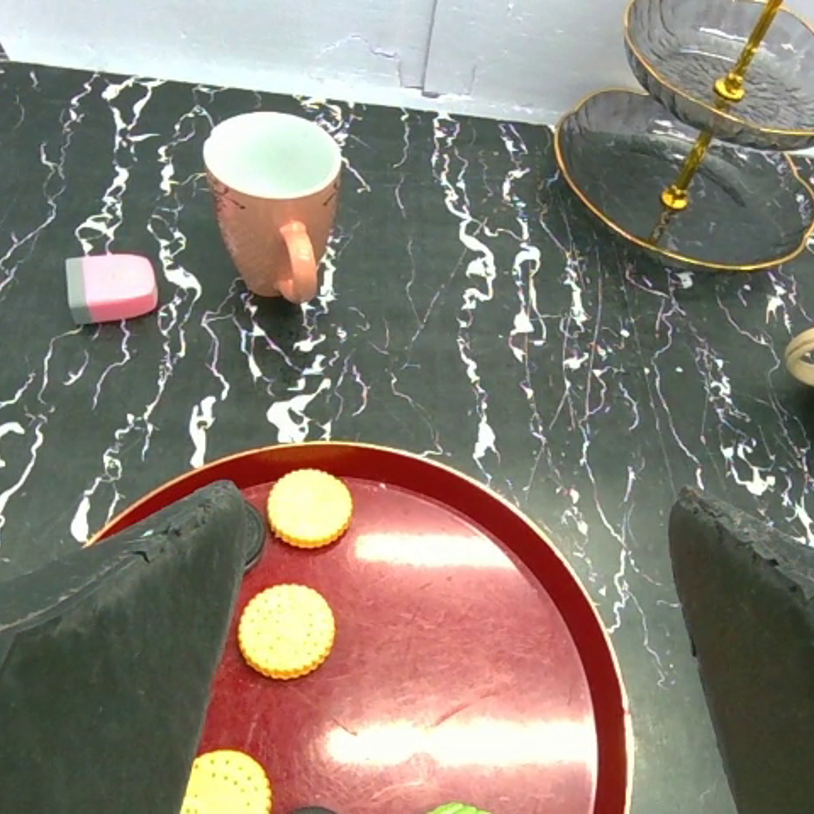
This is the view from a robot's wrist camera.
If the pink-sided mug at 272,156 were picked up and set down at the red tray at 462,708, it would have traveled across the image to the right.
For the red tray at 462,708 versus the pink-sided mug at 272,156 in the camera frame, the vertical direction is down.
